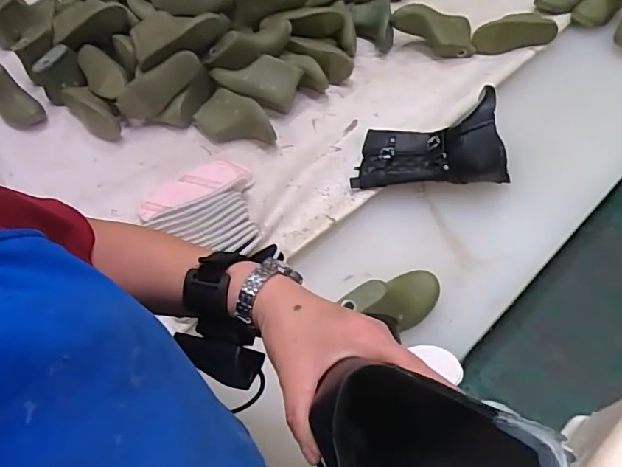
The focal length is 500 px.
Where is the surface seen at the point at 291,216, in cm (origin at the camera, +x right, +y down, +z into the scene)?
(-2.7, -2.3, 69.4)

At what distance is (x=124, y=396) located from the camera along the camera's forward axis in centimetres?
23.1

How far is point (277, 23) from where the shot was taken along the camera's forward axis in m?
0.84

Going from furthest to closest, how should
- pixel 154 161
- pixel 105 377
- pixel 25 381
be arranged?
pixel 154 161, pixel 105 377, pixel 25 381

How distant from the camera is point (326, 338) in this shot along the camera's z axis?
0.31 m

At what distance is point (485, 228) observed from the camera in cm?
66.9

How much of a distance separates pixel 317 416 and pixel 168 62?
67.4cm

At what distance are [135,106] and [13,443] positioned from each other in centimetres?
70.1

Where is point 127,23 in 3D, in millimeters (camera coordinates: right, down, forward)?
(-311, -357, 853)

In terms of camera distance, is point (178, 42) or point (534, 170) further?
point (178, 42)

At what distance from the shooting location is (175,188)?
721 millimetres

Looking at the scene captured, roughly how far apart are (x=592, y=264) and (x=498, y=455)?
514 millimetres

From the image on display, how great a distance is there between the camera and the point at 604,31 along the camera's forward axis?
0.89m

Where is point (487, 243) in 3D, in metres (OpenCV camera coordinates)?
(0.230, 0.013, 0.656)

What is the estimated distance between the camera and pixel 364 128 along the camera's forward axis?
31.08 inches

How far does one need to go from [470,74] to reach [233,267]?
665 millimetres

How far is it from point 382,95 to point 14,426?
2.403 ft

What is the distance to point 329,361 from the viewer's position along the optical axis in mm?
302

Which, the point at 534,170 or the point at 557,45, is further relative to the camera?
the point at 557,45

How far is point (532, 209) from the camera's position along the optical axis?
2.256 feet

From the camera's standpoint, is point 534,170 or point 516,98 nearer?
point 534,170

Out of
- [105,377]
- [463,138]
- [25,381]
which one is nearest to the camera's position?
[25,381]

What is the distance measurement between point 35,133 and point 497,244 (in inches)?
29.20
